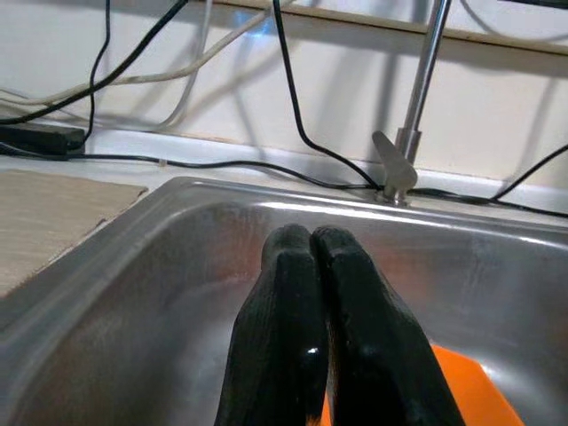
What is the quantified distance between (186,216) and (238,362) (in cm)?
27.9

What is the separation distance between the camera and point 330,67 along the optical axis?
45.1cm

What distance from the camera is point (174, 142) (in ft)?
1.559

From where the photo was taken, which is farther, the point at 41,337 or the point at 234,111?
the point at 234,111

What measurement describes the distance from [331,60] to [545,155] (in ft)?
1.060

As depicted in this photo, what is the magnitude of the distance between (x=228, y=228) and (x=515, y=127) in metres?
0.403

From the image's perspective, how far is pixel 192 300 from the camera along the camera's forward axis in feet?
1.150

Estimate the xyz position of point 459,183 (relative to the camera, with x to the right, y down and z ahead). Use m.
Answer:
(0.245, -0.034, 0.489)

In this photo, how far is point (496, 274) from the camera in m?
0.406

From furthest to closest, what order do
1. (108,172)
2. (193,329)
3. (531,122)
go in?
(531,122) > (108,172) > (193,329)

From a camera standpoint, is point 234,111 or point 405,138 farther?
point 234,111

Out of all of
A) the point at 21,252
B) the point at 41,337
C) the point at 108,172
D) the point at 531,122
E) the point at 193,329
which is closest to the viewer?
the point at 41,337

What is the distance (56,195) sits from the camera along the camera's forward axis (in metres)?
0.312

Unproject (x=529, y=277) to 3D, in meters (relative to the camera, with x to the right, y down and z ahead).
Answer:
(0.278, 0.078, 0.395)

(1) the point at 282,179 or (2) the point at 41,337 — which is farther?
(1) the point at 282,179

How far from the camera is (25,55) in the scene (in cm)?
44.0

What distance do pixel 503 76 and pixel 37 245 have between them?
52.9cm

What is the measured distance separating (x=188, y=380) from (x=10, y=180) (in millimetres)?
253

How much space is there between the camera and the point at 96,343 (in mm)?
195

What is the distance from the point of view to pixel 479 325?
0.421 meters

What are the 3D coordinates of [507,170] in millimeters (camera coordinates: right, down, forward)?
(314, -52, 492)

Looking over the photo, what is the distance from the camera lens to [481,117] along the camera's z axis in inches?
18.43

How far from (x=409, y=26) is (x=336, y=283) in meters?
0.438
